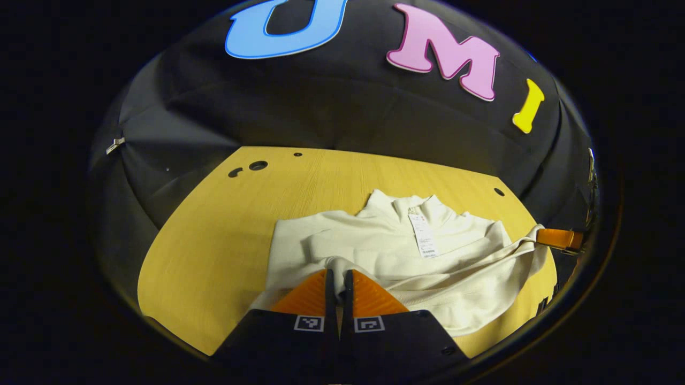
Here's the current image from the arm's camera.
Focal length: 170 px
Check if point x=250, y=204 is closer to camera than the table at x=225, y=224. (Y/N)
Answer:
N.
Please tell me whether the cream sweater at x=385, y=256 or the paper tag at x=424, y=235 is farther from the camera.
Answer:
The paper tag.
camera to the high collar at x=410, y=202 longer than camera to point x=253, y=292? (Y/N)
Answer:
Y.
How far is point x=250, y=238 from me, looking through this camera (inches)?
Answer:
9.8 inches.
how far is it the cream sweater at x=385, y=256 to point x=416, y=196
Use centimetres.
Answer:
19.2 centimetres.
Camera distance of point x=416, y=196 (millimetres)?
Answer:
362 millimetres.
